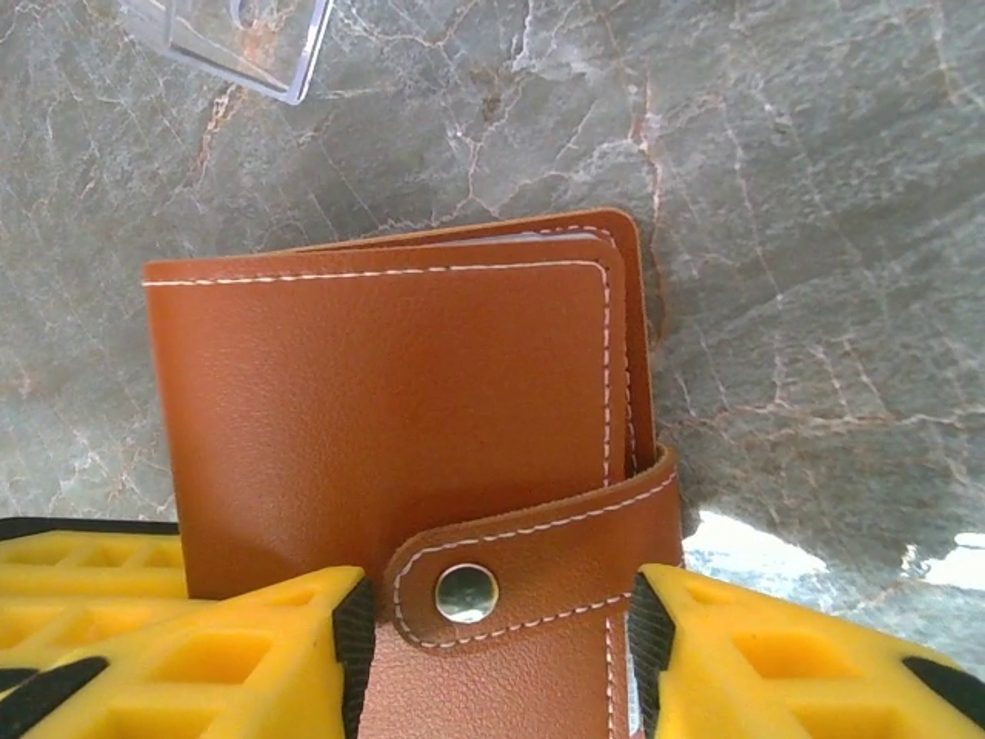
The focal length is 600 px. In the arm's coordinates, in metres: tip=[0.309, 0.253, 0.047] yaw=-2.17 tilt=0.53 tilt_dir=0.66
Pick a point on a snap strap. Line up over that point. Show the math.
Snap strap: at (524, 568)
Where the gripper would land: (501, 590)
Offset right in the image: about 0.003 m
Offset up in the image: about 0.004 m
Image right, in the arm's axes = (cos(yaw), sin(yaw)) = (cos(-2.17), sin(-2.17)) = (-0.564, -0.826)
Image up, in the arm's axes = (-sin(yaw), cos(yaw)) = (0.826, -0.564)
Move = offset right * image right + offset up * image up = 0.003 * (-0.564, -0.826) + 0.004 * (0.826, -0.564) = (0.002, -0.005) m
New position = tip + move = (0.309, 0.253) + (0.002, -0.005) = (0.311, 0.248) m
Length of the move = sqrt(0.002^2 + (-0.005)^2) = 0.005 m
Already lined up (within 0.02 m)? 0.005 < 0.02, so yes
